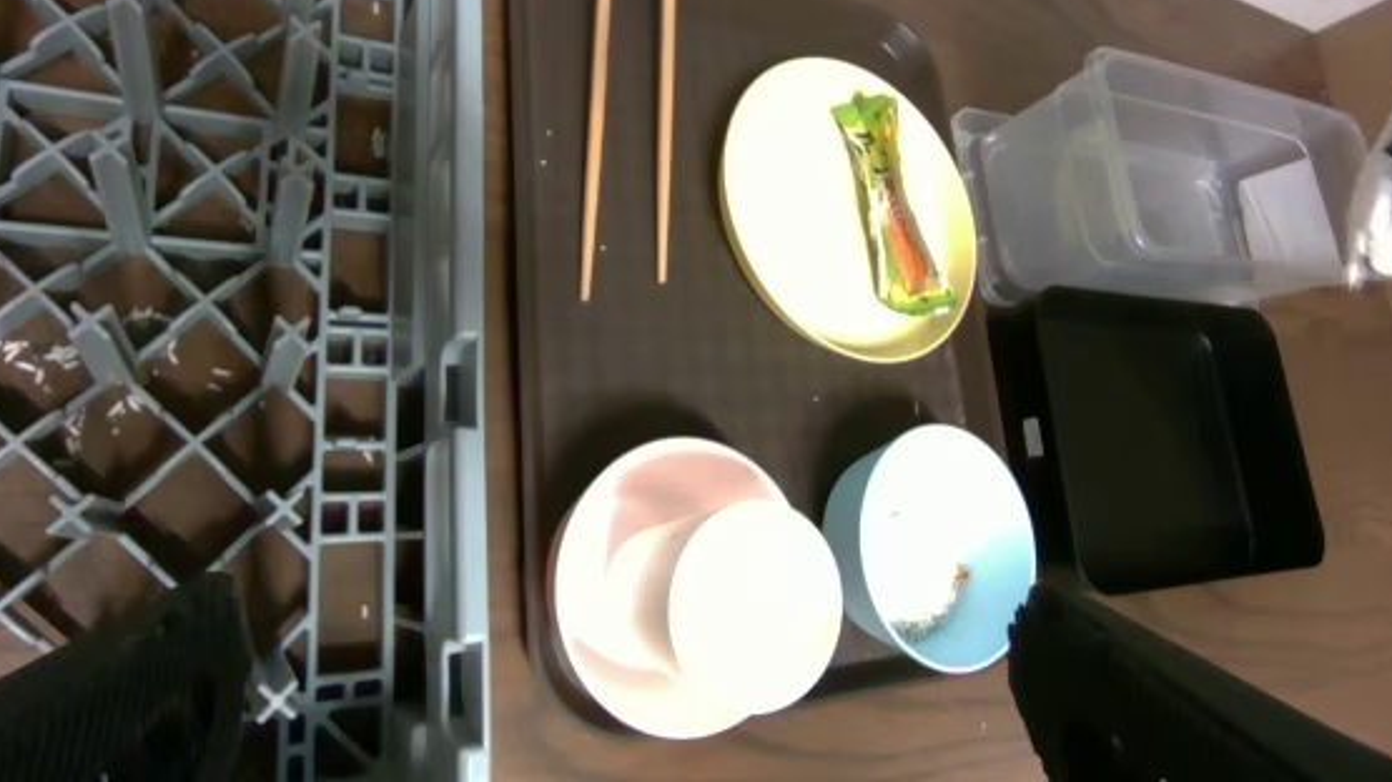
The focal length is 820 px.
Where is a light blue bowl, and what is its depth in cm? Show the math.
Location: (936, 472)
Endpoints: (902, 437), (968, 671)
Size in the image = sqrt((968 - 902)**2 + (671 - 437)**2) = 243 px
Actual size ~ 12.0 cm
Distance = focal length * actual size / size in the image = 820 * 12.0 / 243 = 40.5 cm
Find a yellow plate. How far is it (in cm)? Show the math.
Location: (791, 219)
Endpoints: (775, 69), (917, 354)
Size in the image = sqrt((917 - 775)**2 + (354 - 69)**2) = 318 px
Actual size ~ 18.4 cm
Distance = focal length * actual size / size in the image = 820 * 18.4 / 318 = 47.4 cm
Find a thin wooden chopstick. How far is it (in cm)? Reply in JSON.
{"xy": [590, 214], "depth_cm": 40.6}
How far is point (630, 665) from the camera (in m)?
0.363
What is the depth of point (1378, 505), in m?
0.694
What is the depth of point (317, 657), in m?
0.302
